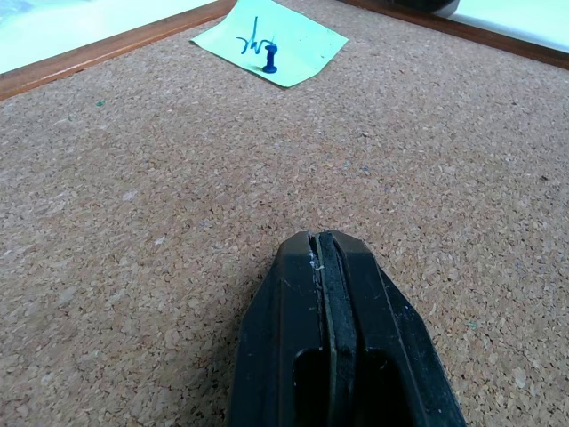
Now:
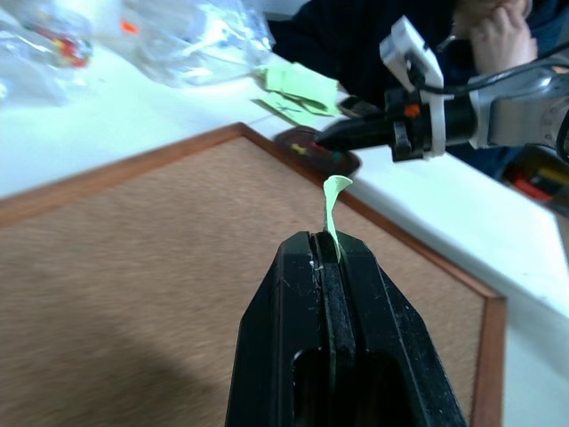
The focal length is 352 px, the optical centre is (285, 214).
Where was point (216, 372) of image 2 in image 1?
[288, 210]
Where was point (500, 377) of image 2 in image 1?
out of view
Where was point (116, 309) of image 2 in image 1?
[154, 153]
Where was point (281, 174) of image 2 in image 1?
[357, 13]
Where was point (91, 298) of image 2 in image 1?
[124, 144]
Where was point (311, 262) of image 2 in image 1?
on the gripper
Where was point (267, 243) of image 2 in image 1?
[346, 76]
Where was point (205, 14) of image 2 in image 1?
out of view
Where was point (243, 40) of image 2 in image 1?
out of view
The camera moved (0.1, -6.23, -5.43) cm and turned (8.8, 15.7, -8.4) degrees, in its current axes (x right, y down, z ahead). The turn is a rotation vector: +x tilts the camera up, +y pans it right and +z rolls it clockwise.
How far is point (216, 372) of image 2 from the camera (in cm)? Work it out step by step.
Match in image 1: (288, 210)
Lens distortion: small
With the camera's turn undone = (288, 210) rotated by (-8.8, -15.7, 8.4) degrees = (185, 259)
Shift in y = 259 - 372 = -113 px
Pixels from centre = 259 - 214 = 45 px
Depth = (focal length * move down - pixels from centre * move ahead) / shift = (352 * (-6.23) - 45 * (-5.43)) / (-113) = (-2192.96 - (-244.35)) / (-113) = -1948.61 / (-113) = 17.2 cm
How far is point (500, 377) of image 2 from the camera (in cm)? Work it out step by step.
Match in image 1: out of view, so can't triangulate
Depth by eye ≈ 22.5 cm
